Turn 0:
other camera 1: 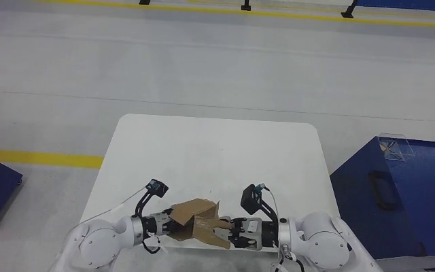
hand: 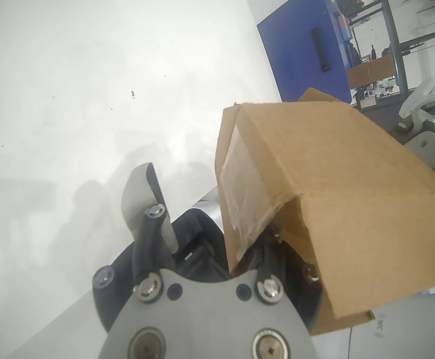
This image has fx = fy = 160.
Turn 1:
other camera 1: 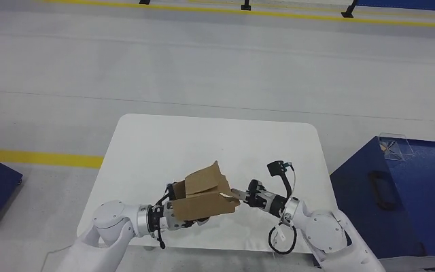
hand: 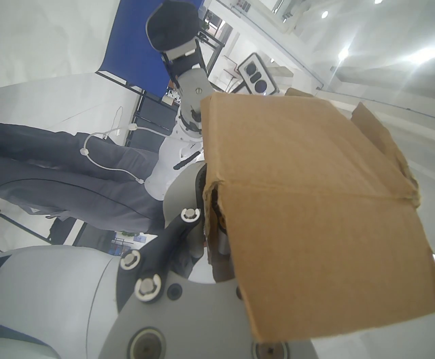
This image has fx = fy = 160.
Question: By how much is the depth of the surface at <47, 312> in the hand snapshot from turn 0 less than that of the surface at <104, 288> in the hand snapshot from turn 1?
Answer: 12.7cm

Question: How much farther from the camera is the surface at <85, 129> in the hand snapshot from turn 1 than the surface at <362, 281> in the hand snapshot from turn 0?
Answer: 195.2cm

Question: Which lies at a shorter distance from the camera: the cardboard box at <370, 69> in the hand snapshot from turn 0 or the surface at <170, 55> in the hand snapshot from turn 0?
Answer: The surface at <170, 55> in the hand snapshot from turn 0

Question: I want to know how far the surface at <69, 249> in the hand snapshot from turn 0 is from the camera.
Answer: 18.7cm

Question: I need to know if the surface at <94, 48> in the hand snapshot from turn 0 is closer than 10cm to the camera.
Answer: No

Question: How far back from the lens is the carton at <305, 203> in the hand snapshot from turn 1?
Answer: 6.7cm

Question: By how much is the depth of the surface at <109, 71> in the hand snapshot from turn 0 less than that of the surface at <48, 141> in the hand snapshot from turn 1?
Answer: 45.6cm

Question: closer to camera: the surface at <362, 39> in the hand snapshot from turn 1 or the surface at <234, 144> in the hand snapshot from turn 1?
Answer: The surface at <234, 144> in the hand snapshot from turn 1

